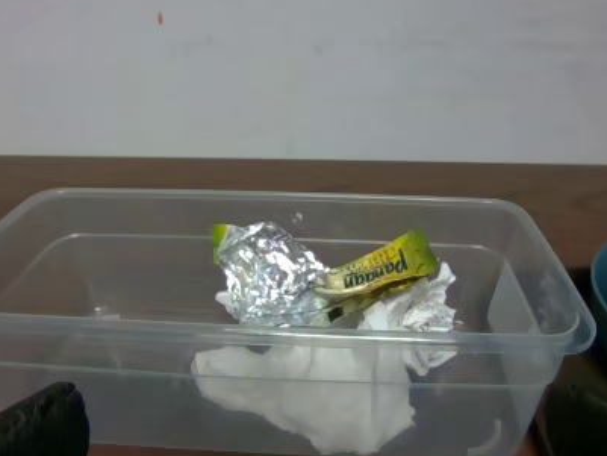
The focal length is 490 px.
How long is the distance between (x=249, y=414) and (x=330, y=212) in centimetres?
13.5

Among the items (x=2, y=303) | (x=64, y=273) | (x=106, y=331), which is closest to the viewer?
(x=106, y=331)

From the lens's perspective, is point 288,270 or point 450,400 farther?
point 288,270

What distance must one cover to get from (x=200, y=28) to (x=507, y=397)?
0.476 m

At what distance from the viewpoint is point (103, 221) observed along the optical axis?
333 mm

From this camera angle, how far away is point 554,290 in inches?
9.55

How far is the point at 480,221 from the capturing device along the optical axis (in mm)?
311

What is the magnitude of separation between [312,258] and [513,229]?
126 mm

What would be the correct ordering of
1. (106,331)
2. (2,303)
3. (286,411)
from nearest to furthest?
(106,331), (286,411), (2,303)

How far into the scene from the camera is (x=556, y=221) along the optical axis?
47.4 centimetres

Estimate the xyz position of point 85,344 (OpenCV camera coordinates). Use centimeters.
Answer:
(-10.0, 5.3, 22.5)

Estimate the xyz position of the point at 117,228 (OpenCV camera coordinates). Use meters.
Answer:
(-0.126, 0.000, 0.335)

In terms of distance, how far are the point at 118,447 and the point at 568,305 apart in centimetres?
24.4

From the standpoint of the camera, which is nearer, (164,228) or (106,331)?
(106,331)

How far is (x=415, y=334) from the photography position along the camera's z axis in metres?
0.211

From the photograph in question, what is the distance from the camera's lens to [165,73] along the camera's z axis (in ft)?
1.850

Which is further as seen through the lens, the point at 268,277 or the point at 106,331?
the point at 268,277

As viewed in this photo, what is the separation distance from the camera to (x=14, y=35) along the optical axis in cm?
55.4

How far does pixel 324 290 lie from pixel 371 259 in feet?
0.128

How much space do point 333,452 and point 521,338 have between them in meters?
0.119

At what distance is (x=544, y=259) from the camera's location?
25.8cm

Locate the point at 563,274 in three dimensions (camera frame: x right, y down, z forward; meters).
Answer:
(0.128, 0.023, 0.238)

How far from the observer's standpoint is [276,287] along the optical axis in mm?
312
